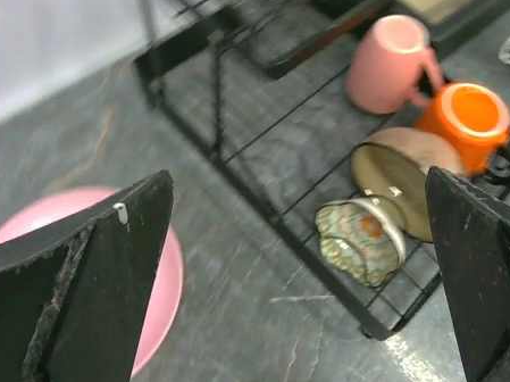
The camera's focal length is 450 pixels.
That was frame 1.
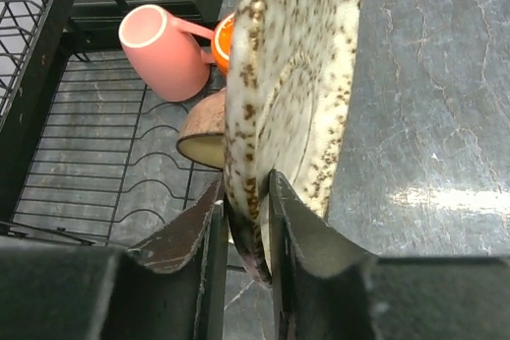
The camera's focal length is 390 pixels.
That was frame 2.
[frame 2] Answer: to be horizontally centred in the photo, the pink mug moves right.
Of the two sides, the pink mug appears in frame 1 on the right.
